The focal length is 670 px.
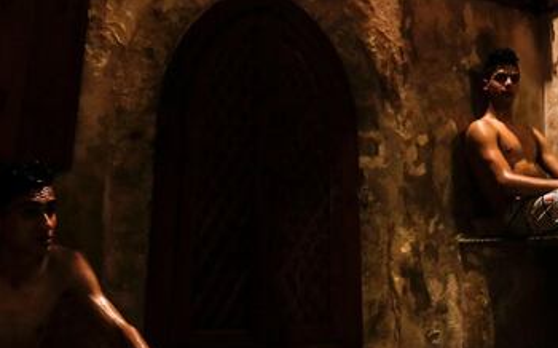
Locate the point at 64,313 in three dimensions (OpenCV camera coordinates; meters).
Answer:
(-1.08, 0.72, 3.53)

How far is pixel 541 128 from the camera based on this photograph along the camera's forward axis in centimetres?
543

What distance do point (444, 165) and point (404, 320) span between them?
47.0 inches

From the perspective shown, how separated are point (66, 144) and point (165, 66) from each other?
0.75 metres

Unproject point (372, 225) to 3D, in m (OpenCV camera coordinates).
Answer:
(0.64, 0.35, 4.49)

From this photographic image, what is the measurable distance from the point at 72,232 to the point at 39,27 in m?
1.10

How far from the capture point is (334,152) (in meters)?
4.42

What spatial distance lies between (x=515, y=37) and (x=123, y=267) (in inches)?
145

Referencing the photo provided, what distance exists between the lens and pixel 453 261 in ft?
15.4

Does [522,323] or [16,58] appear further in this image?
[522,323]

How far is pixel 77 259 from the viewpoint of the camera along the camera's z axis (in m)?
2.96

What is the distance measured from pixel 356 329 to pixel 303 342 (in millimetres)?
399

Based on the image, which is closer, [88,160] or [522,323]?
[88,160]

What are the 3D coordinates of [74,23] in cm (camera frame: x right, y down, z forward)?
(-110, -82, 380)

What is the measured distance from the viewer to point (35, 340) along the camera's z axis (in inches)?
113

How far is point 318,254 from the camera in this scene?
4.21 metres

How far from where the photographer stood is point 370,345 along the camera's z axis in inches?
168

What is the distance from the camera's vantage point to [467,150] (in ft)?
16.0

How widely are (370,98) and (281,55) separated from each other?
0.74 m

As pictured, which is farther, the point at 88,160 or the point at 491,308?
the point at 491,308

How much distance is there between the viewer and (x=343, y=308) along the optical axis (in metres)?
4.20
